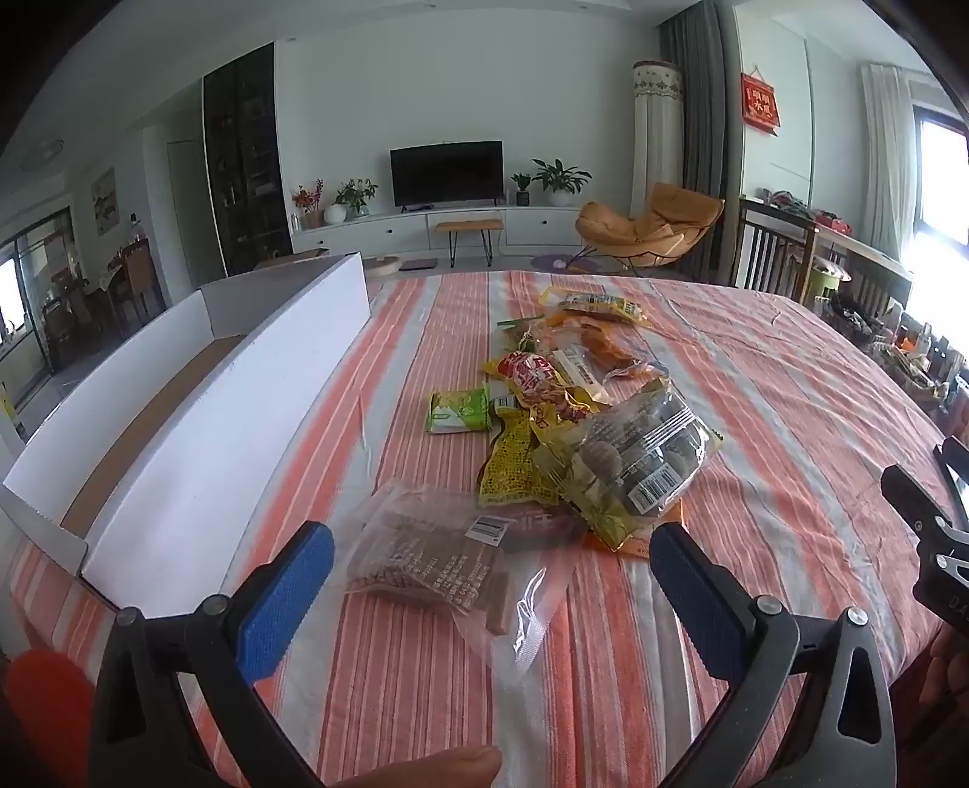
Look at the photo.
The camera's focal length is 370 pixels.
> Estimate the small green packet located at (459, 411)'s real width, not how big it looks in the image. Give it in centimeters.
Roughly 5 cm
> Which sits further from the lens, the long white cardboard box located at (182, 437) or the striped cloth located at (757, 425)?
The striped cloth
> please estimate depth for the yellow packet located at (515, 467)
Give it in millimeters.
Roughly 251 mm
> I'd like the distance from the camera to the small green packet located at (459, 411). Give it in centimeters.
Roughly 31 cm
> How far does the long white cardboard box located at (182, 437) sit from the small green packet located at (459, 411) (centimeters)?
Roughly 22 cm
